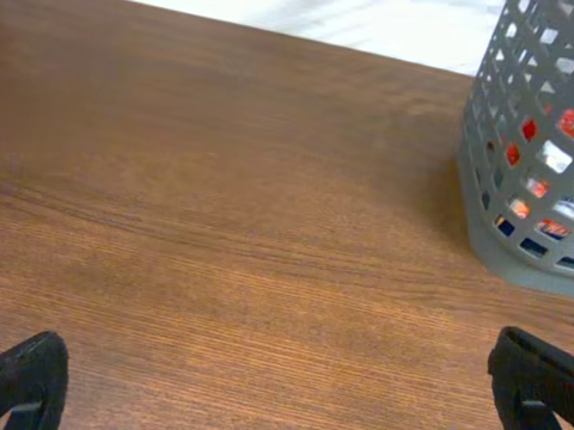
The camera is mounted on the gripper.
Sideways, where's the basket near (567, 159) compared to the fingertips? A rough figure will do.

17 centimetres right, more or less.

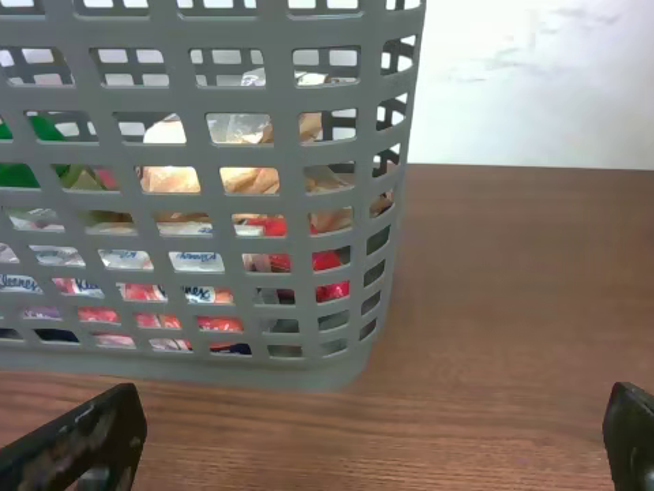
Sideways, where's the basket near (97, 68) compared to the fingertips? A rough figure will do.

10 centimetres left, more or less.

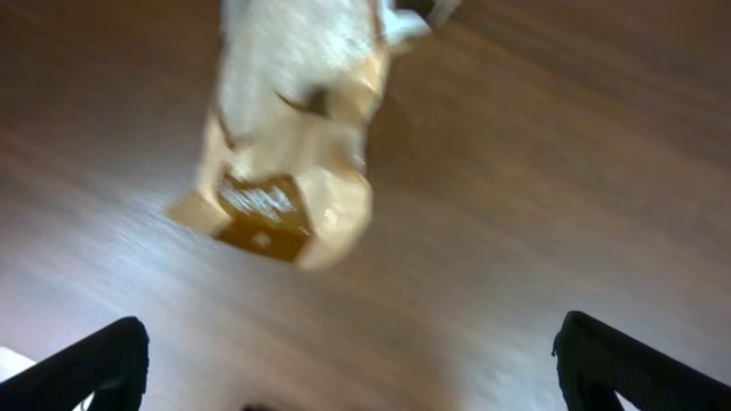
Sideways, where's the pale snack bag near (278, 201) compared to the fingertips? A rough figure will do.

5 centimetres left, more or less.

